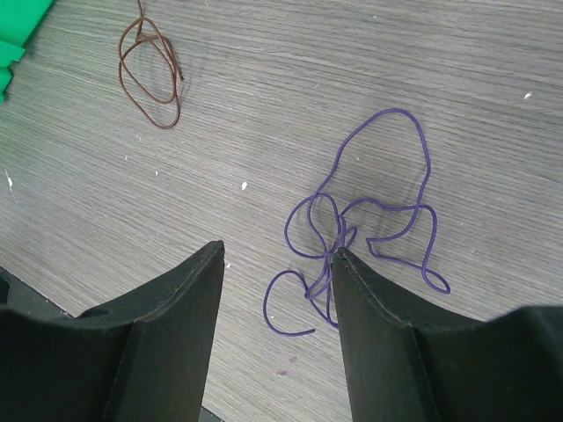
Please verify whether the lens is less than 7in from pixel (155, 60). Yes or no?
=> No
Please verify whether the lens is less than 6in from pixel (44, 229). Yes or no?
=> No
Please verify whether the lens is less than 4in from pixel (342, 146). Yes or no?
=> No
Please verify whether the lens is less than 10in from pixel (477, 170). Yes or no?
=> Yes
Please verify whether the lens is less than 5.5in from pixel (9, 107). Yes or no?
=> No
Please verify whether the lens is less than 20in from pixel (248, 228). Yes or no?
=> Yes
